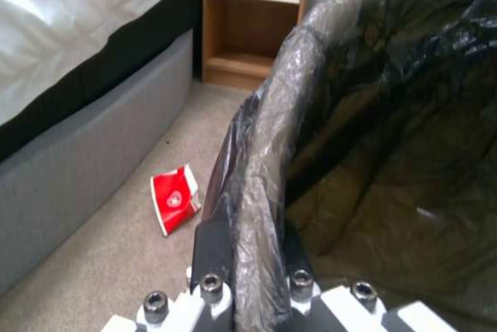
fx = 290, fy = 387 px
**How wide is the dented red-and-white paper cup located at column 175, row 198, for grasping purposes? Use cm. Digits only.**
10.6

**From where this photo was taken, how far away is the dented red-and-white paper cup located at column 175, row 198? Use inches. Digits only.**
27.1

